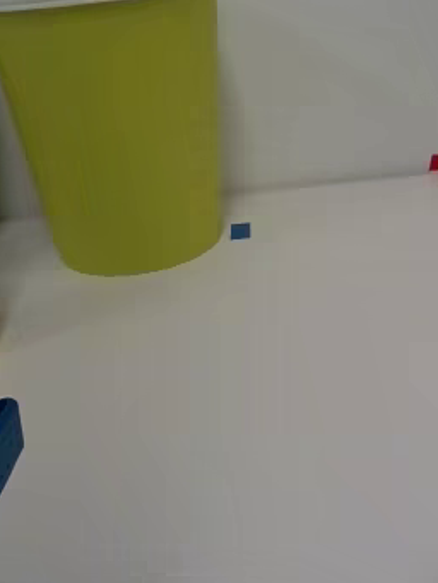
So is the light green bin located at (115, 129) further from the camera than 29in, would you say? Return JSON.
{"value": false}

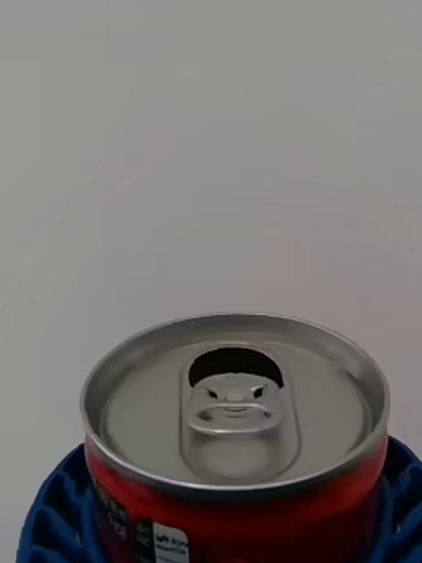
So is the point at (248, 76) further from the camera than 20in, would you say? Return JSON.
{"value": false}

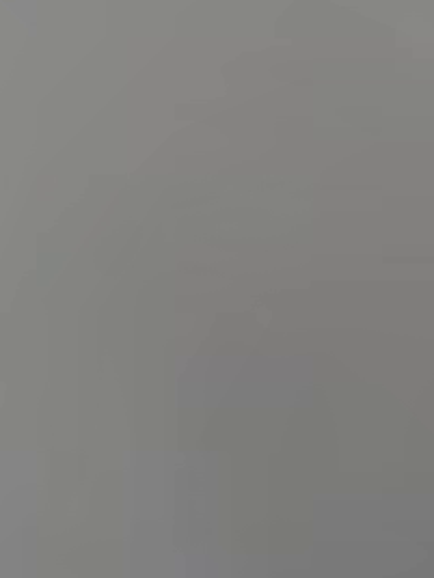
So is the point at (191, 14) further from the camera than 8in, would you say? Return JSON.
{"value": true}

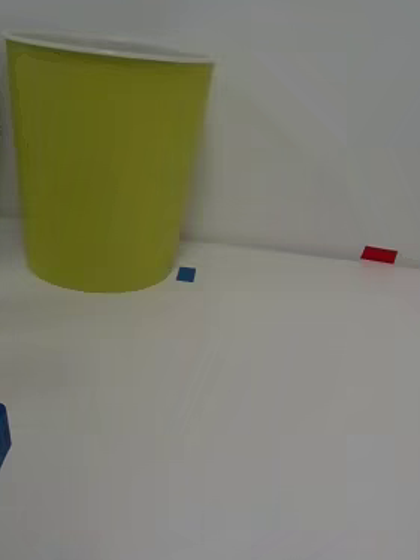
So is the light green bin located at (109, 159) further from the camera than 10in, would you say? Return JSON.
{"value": true}

